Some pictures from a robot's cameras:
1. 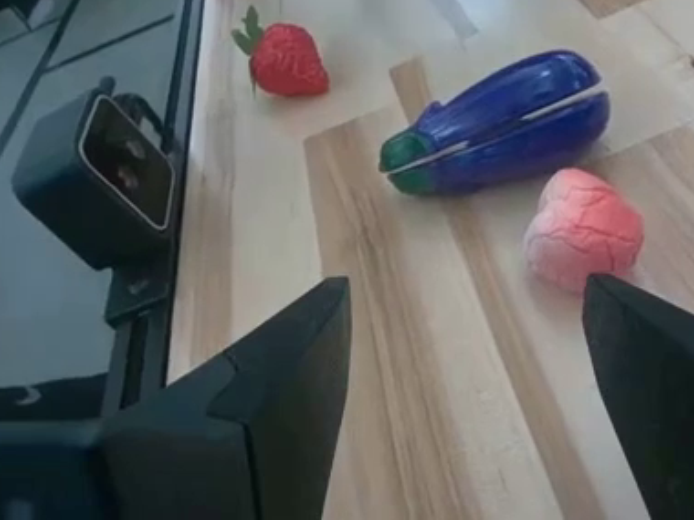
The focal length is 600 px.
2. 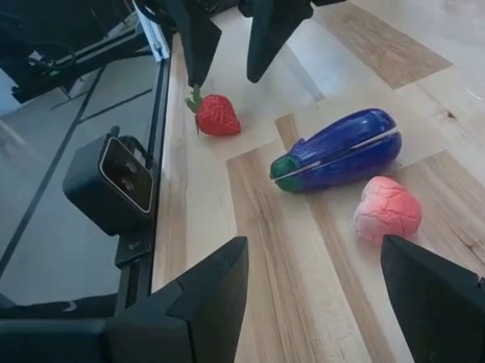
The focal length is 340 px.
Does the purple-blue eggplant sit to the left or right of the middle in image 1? right
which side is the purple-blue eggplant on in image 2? right
